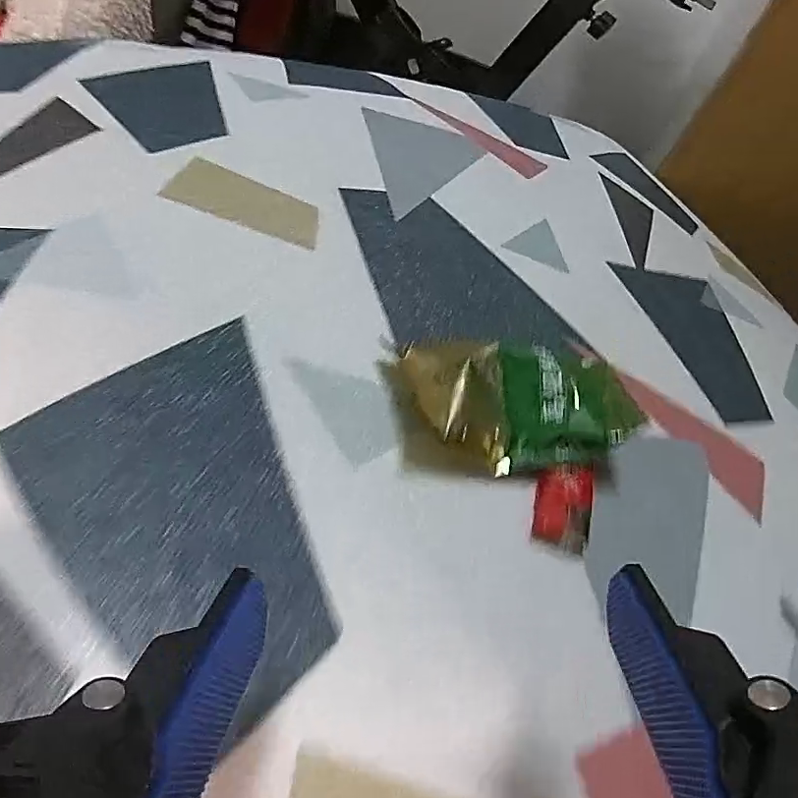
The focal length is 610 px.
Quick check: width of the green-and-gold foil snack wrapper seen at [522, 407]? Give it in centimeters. Around 5.2 centimeters.
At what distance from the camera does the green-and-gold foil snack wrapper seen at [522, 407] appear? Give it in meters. Around 0.237 meters.
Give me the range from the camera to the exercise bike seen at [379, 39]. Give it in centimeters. Around 80.0 centimeters.
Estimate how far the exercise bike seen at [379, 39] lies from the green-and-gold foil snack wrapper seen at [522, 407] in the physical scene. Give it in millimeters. Around 813 millimeters.
